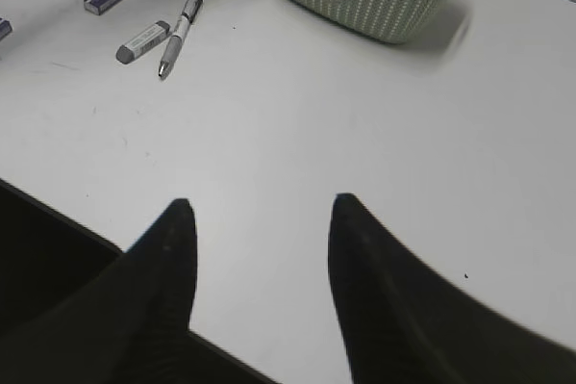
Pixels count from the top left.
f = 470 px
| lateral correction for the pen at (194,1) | left |
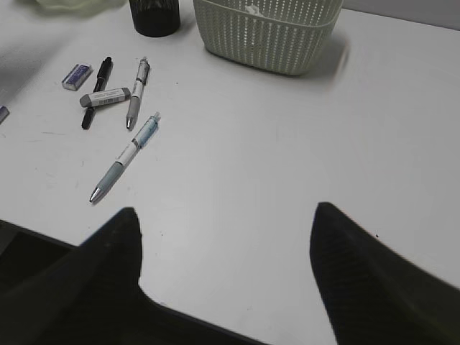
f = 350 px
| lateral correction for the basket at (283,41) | right |
